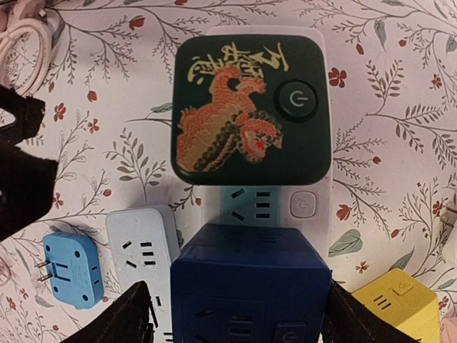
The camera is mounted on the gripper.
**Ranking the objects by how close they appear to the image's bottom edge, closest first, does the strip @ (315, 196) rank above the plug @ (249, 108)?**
yes

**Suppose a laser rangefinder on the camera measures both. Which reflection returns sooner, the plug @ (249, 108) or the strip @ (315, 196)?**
the plug

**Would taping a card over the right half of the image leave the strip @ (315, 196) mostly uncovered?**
no

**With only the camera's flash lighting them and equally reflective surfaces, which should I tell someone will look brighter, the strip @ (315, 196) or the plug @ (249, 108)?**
the plug

